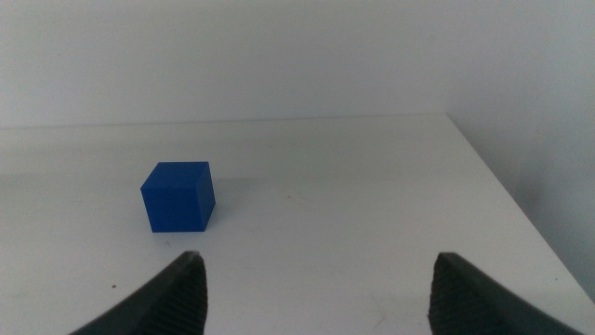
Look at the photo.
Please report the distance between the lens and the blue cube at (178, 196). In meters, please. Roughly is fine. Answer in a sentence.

The blue cube at (178, 196) appears at a camera distance of 0.39 m.

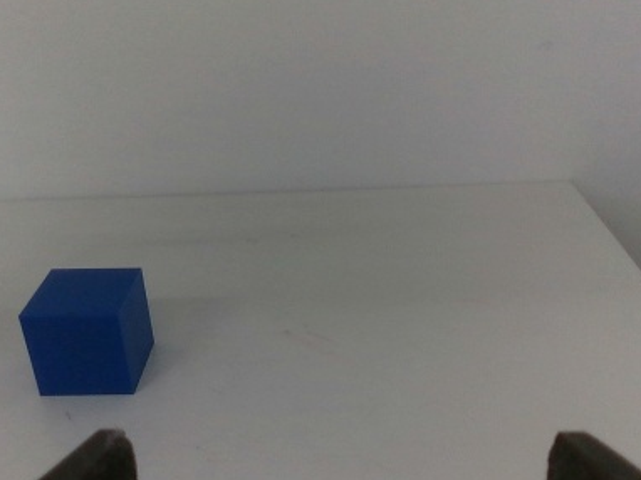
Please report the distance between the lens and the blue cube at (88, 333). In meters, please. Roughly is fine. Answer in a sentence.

The blue cube at (88, 333) appears at a camera distance of 0.39 m.

